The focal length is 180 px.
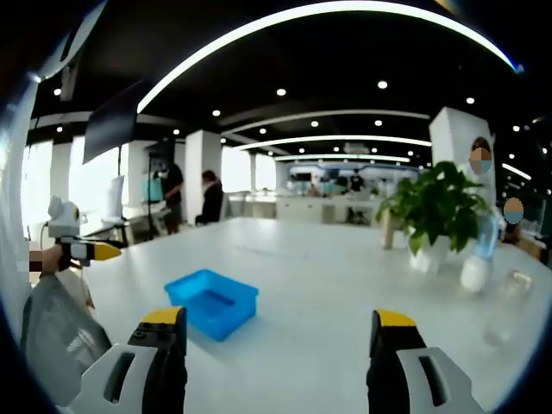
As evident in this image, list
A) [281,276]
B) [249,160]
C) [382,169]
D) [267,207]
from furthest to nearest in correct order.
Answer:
[249,160] → [382,169] → [267,207] → [281,276]

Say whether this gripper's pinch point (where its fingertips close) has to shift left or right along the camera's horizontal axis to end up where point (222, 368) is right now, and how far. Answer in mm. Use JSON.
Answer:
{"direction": "left", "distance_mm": 82}

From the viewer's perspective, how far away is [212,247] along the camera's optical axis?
69.4 cm

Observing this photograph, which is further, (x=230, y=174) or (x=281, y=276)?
(x=230, y=174)

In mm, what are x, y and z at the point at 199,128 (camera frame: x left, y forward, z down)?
(1811, 3561, -2123)

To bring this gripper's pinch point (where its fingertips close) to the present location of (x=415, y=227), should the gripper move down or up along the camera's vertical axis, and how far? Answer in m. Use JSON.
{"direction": "up", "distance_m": 0.045}

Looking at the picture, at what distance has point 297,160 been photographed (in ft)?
16.328

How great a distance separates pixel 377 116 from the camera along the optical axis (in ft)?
9.708

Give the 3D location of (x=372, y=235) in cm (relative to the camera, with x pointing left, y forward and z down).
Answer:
(-45.9, 81.8, 7.2)

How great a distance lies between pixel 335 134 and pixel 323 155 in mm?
717

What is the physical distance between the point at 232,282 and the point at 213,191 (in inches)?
67.20

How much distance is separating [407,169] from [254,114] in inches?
168.58

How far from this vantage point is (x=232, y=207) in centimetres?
200.9

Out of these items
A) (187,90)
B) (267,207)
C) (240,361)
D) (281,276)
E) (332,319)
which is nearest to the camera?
(240,361)

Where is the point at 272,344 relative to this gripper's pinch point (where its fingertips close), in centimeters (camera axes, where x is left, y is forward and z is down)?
(1.3, 11.9, 13.4)

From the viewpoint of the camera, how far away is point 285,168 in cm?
509.5

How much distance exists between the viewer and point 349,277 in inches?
17.74

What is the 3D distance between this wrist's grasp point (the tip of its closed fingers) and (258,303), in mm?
263

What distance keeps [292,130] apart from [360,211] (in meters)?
2.721

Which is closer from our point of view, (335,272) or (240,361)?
(240,361)

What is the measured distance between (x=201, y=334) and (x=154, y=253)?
1.645 ft

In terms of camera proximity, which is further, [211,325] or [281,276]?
[281,276]

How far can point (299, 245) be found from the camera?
0.719m

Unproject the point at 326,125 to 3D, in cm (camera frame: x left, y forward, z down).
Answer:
(-117.1, 395.1, -234.3)

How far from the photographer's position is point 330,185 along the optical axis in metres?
4.626

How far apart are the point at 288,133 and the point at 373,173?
2.618m

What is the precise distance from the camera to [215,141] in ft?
12.740
